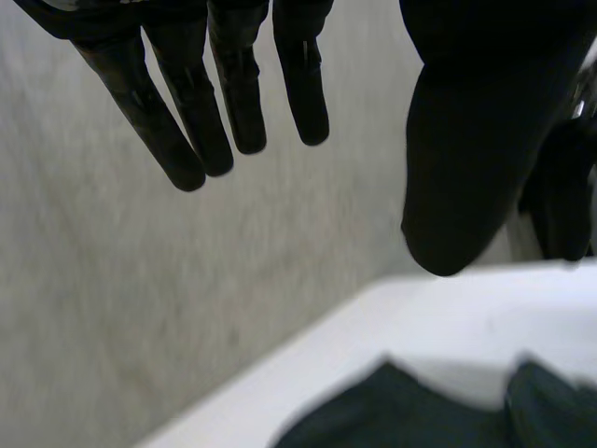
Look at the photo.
| measured depth of the spot at (386, 15) | 47.5 inches |
| the spot at (423, 374) → the spot at (386, 15) length | 45.6 inches |
| the spot at (389, 303) distance from lens | 30.9 inches |
